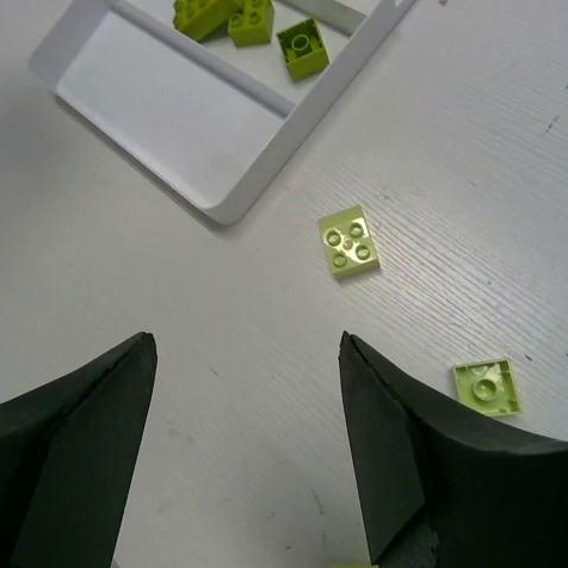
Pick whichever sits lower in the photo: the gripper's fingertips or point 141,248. The gripper's fingertips.
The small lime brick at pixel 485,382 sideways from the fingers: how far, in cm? 13.4 centimetres right.
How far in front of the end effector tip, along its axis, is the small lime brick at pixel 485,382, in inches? 2.0 inches.
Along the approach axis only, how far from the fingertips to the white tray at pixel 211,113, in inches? 11.1 inches.
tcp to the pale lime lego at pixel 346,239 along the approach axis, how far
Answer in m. 0.147 metres.
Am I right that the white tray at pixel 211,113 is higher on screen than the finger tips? Yes.
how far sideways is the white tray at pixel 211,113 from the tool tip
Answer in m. 0.042 metres left.
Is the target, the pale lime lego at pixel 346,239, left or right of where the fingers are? Right.
